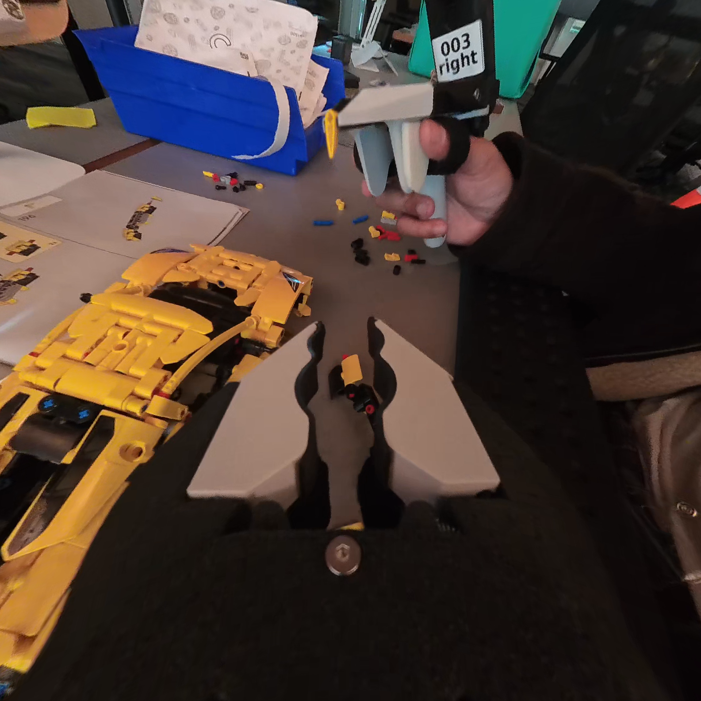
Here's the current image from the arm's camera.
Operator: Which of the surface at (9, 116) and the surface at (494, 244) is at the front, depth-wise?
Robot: the surface at (494, 244)
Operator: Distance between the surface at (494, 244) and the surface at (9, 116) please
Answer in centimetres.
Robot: 285.0 cm
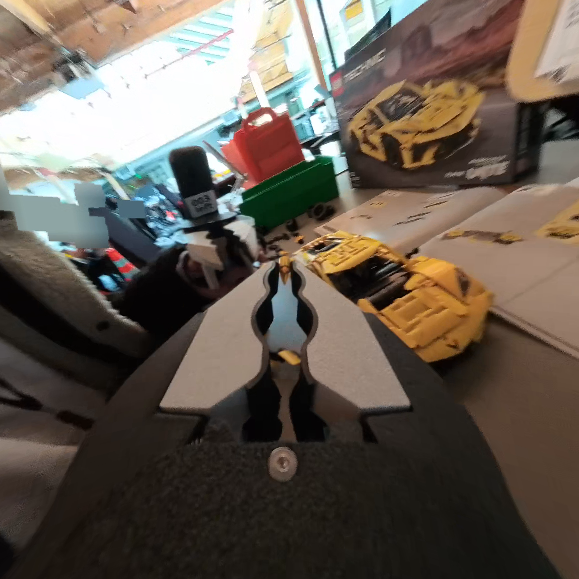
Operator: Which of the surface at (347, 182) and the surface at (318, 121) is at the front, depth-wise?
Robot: the surface at (347, 182)
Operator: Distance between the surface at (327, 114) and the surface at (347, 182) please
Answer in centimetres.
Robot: 369.4 cm
